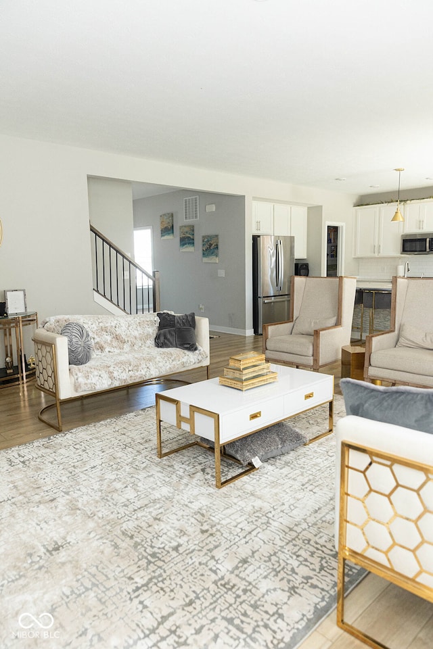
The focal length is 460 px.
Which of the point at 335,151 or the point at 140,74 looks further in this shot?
the point at 335,151

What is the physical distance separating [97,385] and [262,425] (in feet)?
5.07

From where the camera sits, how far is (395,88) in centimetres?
384

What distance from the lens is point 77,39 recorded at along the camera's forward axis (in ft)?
9.50

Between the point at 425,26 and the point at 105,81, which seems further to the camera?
the point at 105,81

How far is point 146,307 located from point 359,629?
30.8 feet

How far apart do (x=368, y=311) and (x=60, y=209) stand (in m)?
4.67

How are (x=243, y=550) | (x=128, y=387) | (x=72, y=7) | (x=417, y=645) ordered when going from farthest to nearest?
(x=128, y=387) → (x=72, y=7) → (x=243, y=550) → (x=417, y=645)

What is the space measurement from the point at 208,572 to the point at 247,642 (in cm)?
39

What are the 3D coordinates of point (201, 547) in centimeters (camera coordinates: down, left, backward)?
(101, 7, -207)

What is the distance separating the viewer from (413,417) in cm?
153

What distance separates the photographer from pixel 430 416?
1.50 meters

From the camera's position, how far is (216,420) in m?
2.59

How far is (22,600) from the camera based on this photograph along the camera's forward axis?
175 centimetres

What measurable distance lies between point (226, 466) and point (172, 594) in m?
1.16

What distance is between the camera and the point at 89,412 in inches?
160

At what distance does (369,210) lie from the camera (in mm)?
10078

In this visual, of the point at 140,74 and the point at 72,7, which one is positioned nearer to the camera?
the point at 72,7

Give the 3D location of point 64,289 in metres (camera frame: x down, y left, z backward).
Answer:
(-0.44, 1.90, -5.71)

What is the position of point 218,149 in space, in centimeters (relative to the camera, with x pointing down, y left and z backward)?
(-223, -2, -584)

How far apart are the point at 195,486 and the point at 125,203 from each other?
581 centimetres

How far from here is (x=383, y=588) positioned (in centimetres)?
180

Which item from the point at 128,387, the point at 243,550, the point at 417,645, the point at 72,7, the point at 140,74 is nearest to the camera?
the point at 417,645
